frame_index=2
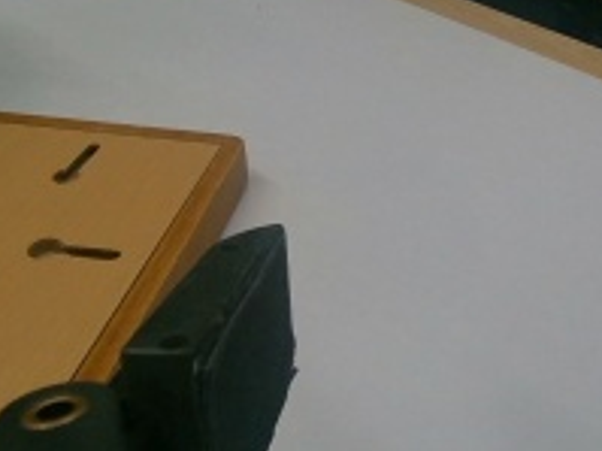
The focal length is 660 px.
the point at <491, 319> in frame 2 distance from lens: 230 millimeters
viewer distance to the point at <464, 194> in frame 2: 292 millimeters
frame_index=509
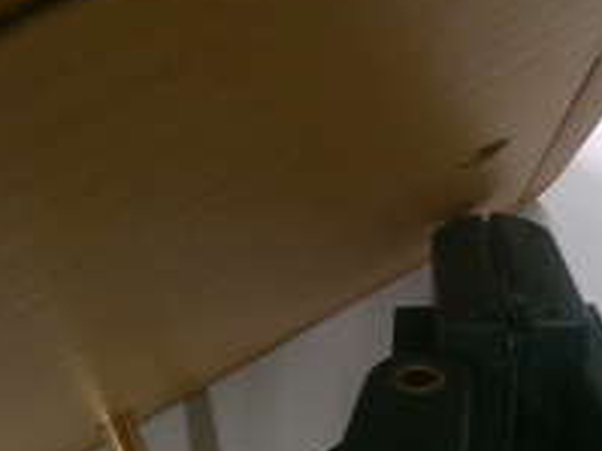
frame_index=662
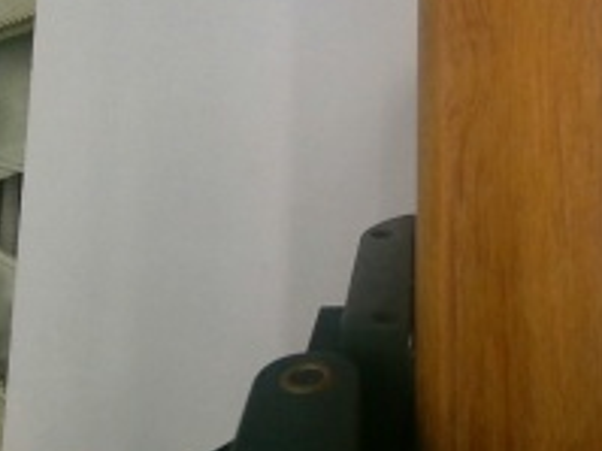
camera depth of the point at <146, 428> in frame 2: 71 millimeters
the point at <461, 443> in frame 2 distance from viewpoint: 190 millimeters
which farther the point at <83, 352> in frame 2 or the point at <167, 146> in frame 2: the point at <167, 146> in frame 2
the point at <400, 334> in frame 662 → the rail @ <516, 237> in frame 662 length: 20 millimeters
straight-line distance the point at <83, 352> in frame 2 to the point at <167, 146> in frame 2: 115 millimeters
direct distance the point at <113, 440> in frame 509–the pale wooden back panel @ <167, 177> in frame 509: 70 millimeters
